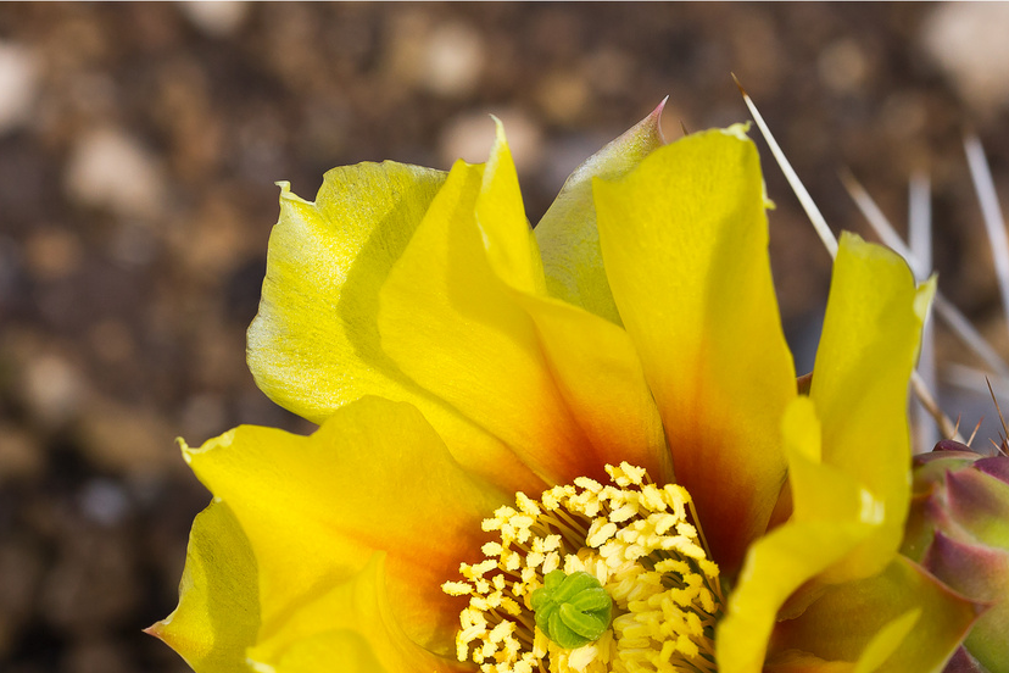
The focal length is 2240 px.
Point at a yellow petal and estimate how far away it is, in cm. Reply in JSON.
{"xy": [703, 322], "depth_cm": 16.7}
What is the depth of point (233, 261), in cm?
35.6
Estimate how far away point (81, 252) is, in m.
0.35
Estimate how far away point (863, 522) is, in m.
0.15
